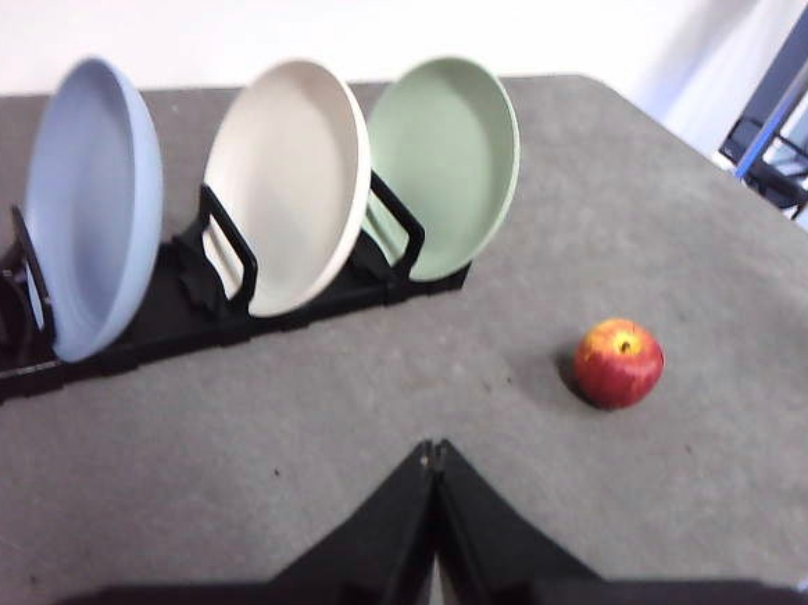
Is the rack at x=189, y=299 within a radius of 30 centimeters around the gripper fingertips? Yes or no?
no
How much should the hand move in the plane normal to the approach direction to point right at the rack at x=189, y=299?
Shift 20.0 centimeters to the left and 8.2 centimeters down.
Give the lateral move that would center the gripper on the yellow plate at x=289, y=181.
12.1 centimeters to the left, approximately.
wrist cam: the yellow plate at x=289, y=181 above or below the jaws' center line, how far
That's 0.7 centimeters up, gripper frame.
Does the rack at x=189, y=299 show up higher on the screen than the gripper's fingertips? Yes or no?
Yes.
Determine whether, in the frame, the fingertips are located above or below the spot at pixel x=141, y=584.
In the frame, the fingertips are above the spot at pixel x=141, y=584.
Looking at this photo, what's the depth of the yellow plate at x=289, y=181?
The depth is 52.4 centimeters.
